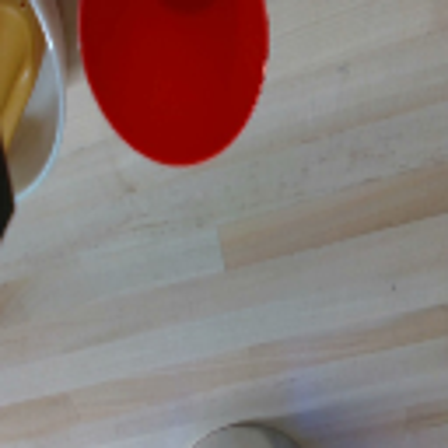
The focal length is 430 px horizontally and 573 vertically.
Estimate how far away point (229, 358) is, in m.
0.39
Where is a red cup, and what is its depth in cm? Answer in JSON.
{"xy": [176, 82], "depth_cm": 21.2}
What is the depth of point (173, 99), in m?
0.21
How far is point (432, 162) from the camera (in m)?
0.30
